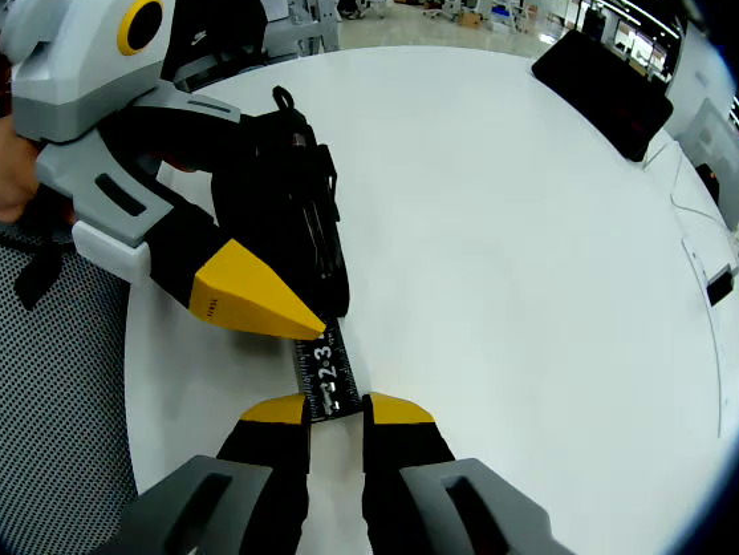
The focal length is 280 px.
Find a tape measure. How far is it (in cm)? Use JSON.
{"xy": [327, 381], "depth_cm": 11.3}
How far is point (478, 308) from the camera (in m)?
0.14
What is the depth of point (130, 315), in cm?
15.7
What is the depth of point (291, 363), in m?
0.14
